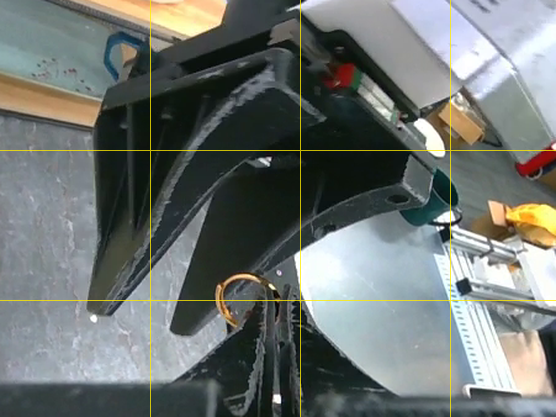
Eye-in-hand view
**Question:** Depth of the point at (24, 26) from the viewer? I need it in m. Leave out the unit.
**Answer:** 0.553

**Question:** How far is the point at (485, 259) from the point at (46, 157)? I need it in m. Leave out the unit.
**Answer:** 0.857

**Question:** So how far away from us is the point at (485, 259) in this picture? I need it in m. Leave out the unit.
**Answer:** 1.010

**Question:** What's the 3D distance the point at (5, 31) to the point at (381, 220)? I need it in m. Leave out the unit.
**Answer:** 0.616

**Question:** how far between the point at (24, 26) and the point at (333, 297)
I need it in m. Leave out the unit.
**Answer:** 0.508

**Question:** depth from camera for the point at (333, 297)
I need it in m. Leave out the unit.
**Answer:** 0.679

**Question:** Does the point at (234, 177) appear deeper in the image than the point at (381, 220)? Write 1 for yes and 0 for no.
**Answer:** 0

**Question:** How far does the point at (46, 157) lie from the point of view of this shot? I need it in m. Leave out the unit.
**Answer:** 0.521

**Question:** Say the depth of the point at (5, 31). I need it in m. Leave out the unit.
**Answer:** 0.535

